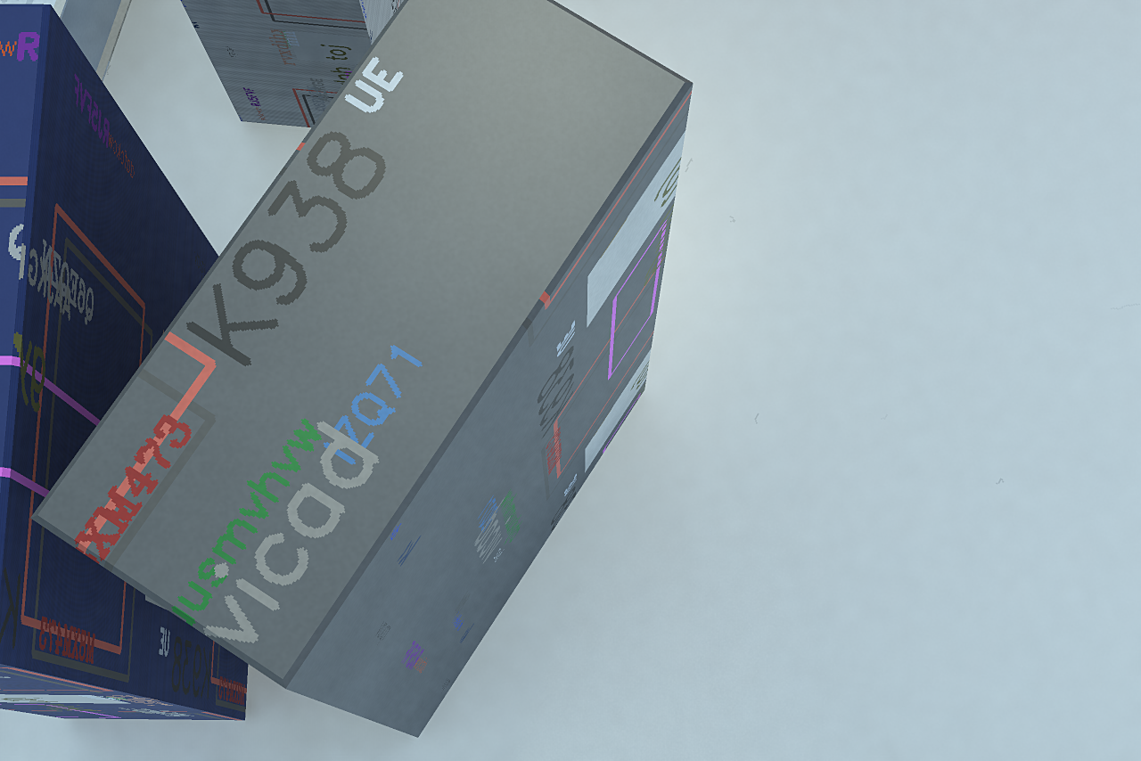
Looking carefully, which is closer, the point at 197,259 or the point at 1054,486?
the point at 197,259

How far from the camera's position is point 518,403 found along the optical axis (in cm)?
24.5

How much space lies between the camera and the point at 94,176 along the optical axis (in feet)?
0.850

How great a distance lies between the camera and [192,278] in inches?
12.77

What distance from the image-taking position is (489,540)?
30.1 cm

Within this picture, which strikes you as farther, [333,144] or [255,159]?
[255,159]

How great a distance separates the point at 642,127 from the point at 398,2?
0.185 m

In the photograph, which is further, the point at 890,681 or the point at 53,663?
the point at 890,681

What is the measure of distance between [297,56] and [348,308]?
16.7cm

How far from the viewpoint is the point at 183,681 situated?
12.60 inches

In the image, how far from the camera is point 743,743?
1.242 ft

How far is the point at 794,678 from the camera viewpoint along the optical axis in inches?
15.03

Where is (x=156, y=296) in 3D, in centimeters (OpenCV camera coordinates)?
(-7.0, -1.4, 29.7)

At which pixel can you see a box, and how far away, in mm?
(398,358), 217 mm

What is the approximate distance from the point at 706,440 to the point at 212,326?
193mm

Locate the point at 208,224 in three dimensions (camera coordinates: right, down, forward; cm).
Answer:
(-8.4, -3.6, 40.7)

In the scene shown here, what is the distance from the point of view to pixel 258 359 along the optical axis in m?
0.217

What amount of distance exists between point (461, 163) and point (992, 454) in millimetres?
207
